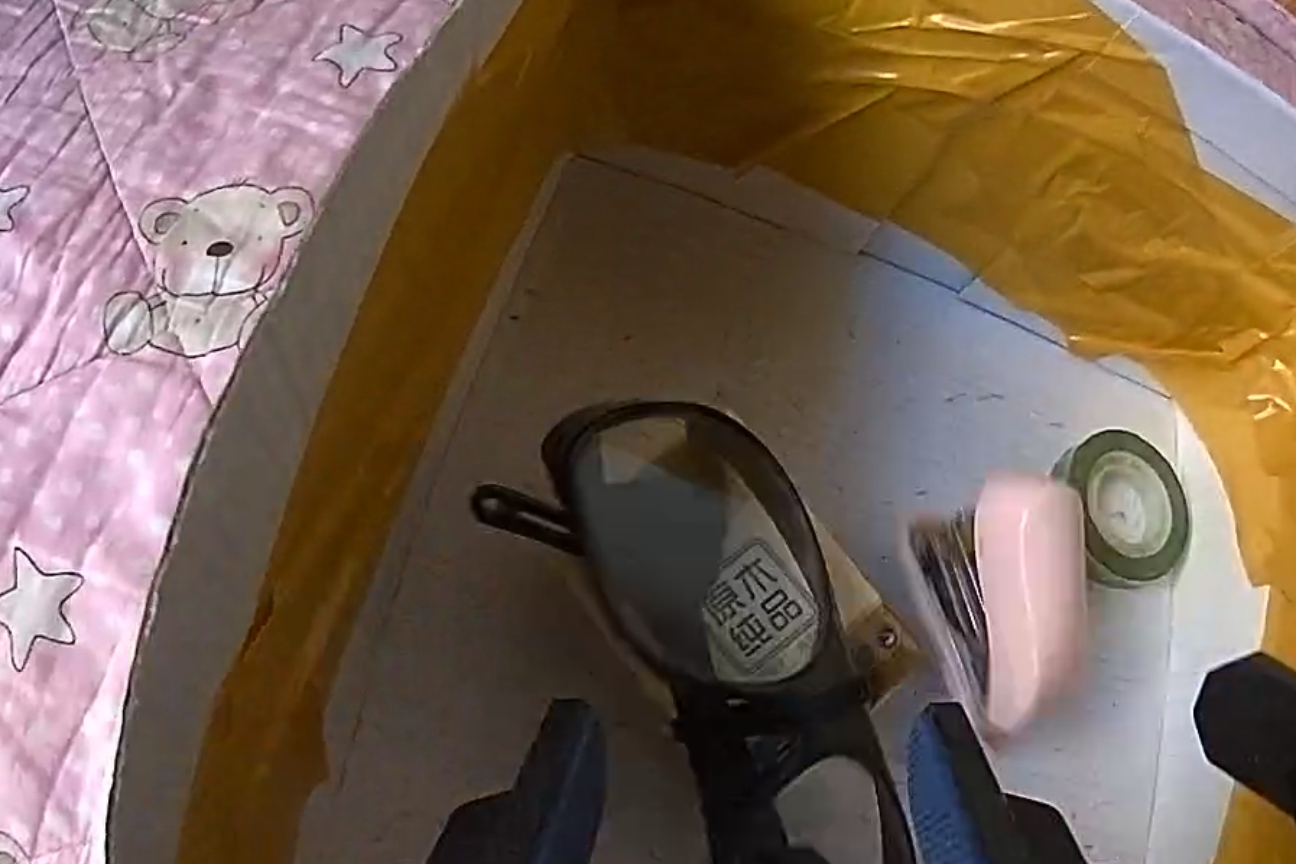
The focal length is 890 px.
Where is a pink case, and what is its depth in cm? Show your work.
Position in the image: (1030, 616)
Opposite edges: (985, 483), (1032, 718)
Apparent size = sqrt((1032 - 985)^2 + (718 - 483)^2) = 240 px
Real size ≈ 5.5 cm
Depth = focal length * real size / apparent size = 890 * 5.5 / 240 = 20.4 cm
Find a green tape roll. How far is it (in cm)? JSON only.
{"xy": [1124, 507], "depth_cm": 25.5}
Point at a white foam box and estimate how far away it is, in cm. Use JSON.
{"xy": [409, 139], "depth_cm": 10.7}
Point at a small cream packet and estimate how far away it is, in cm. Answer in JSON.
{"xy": [871, 637], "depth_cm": 19.5}
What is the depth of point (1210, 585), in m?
0.25
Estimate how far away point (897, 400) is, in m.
0.25
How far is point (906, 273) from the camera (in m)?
0.26
